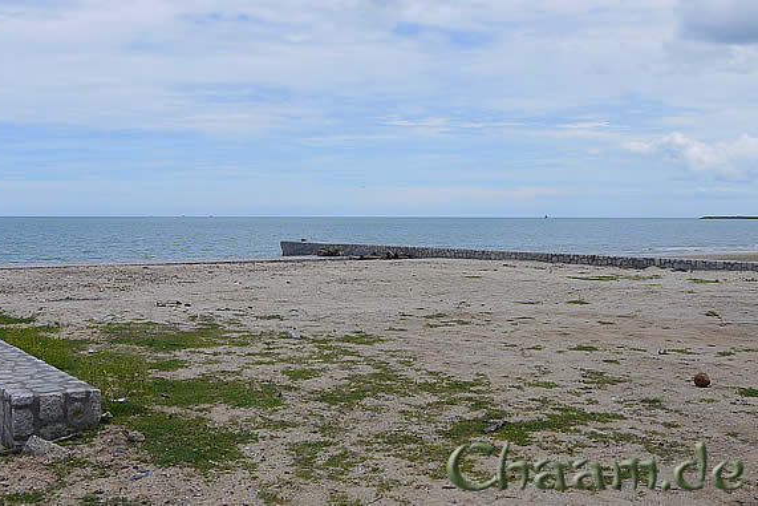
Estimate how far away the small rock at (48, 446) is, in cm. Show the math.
Edge pixels: (25, 442), (66, 455)
Real size ~ 25.2 cm
Size in the image = sqrt((66 - 25)**2 + (455 - 442)**2) = 43 px
Focal length ~ 850 px
Distance from the camera = focal length * real size / size in the image = 850 * 25.2 / 43 = 498.1 cm
